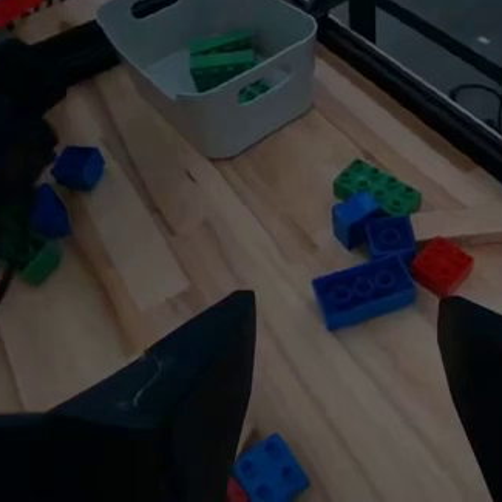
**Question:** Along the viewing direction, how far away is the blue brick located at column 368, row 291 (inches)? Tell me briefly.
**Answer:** The blue brick located at column 368, row 291 is at a depth of 13.3 inches.

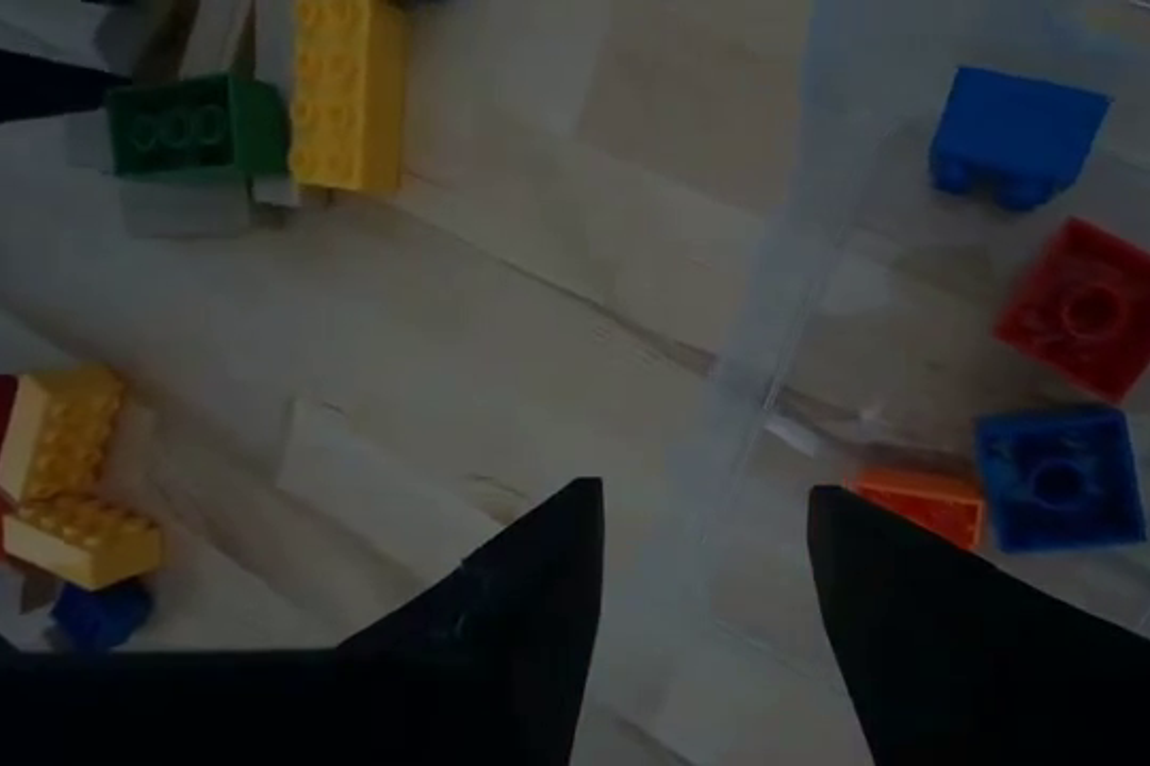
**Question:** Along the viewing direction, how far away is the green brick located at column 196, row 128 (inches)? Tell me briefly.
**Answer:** The green brick located at column 196, row 128 is at a depth of 9.4 inches.

